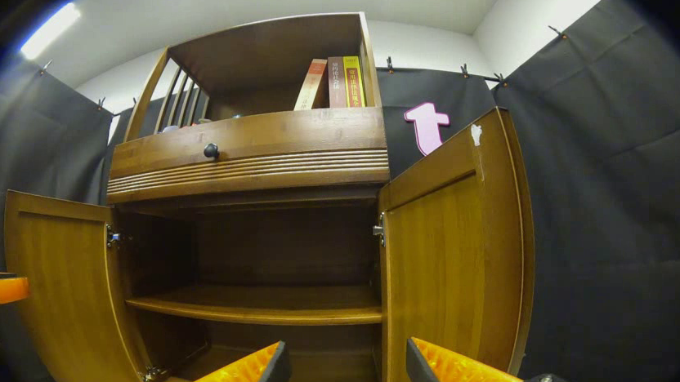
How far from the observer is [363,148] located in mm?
392

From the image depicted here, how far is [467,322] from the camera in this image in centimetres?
14.7

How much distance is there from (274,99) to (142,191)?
622 millimetres

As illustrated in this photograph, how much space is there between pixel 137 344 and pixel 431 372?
0.640 m

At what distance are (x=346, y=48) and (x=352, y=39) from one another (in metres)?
0.046

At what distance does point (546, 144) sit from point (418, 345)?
1072 mm

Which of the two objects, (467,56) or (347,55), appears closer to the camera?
(347,55)

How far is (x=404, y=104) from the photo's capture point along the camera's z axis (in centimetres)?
105.0

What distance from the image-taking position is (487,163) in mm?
137

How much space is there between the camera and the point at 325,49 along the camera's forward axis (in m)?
0.683

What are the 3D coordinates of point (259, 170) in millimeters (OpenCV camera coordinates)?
(-120, -37, 379)

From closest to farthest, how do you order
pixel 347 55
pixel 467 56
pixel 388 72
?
pixel 347 55
pixel 388 72
pixel 467 56

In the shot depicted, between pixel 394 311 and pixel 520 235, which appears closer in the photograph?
pixel 520 235

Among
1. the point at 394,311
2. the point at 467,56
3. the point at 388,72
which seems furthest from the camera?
the point at 467,56

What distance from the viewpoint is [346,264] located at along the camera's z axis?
2.473 ft

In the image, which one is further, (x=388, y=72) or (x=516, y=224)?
(x=388, y=72)

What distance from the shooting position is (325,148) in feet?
1.286

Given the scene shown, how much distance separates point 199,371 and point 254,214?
1.948ft

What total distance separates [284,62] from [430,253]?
77.9cm

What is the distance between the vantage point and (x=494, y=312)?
12.0 cm

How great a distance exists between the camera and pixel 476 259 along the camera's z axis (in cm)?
15.0

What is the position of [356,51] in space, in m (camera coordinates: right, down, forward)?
(0.050, -0.483, 0.684)

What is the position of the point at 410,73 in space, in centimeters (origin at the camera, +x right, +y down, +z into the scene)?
(33.5, -65.4, 111.1)
